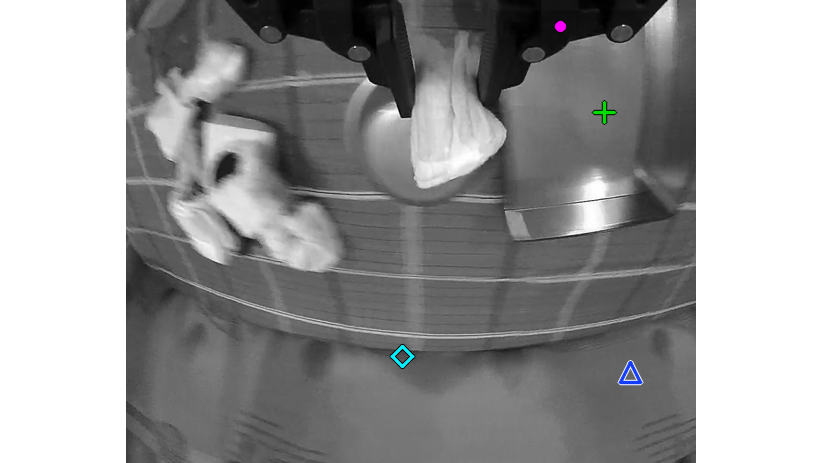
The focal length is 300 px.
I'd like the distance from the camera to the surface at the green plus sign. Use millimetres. The surface at the green plus sign is at a depth of 194 mm.
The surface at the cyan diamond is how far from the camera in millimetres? Along the camera's viewing axis, the surface at the cyan diamond is 413 mm out.
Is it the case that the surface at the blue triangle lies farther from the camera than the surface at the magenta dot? Yes.
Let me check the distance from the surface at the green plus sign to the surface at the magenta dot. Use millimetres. The straight-line distance between the surface at the green plus sign and the surface at the magenta dot is 193 mm.
